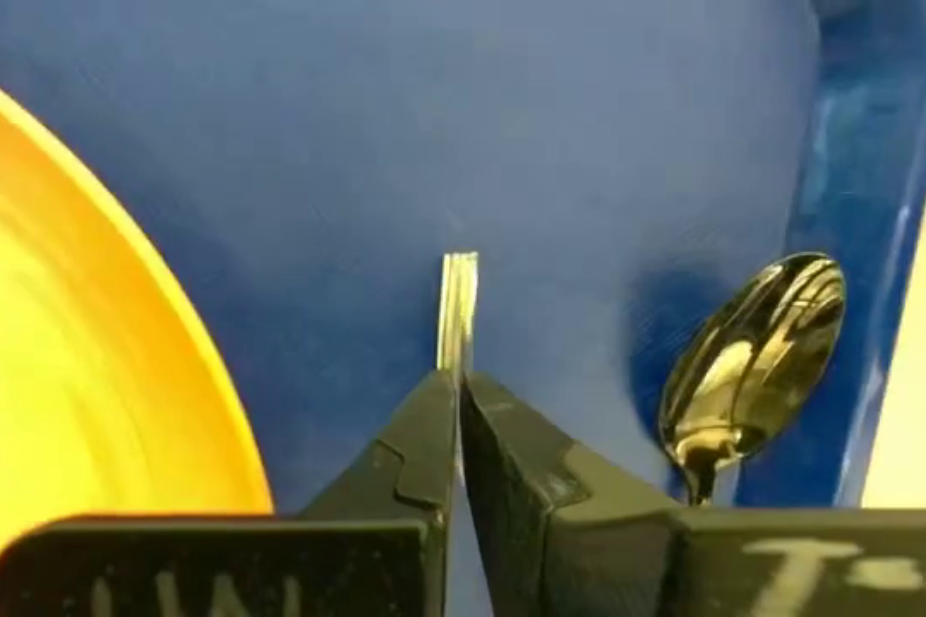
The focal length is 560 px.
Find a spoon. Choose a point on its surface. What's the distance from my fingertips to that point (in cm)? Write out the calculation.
Where the fingertips would meet: pixel (472, 403), depth ≈ 10.9 cm
Spoon: pixel (753, 371), depth ≈ 13.9 cm
Ahead = object depth − fingertip depth = 13.9 − 10.9 = 3.0 cm
Right of the fingertips ≈ 7.4 cm
Down from the fingertips ≈ -0.3 cm
Distance = √(ahead² + right² + down²) = √(3.0² + 7.4² + (-0.3)²) = 8.0 cm
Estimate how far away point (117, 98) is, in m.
0.131
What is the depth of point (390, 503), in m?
0.059
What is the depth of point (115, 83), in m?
0.131
